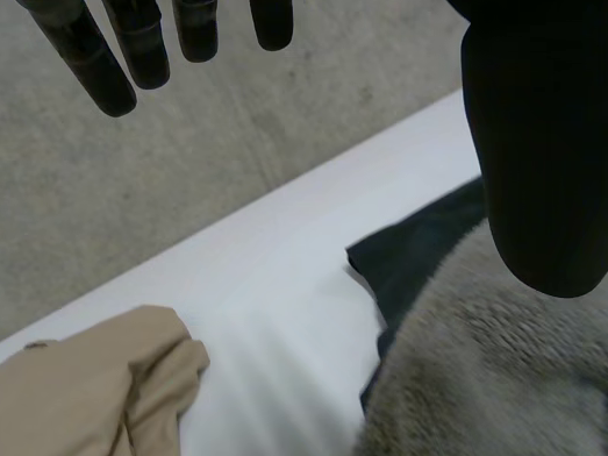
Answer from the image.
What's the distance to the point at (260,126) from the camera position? 70.7 centimetres.
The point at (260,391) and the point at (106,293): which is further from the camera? The point at (106,293).
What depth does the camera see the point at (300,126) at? 73.5 centimetres.
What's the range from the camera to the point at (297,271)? 48.0 centimetres.
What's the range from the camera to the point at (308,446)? 29.3 centimetres.
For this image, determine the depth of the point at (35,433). 30.4 centimetres.
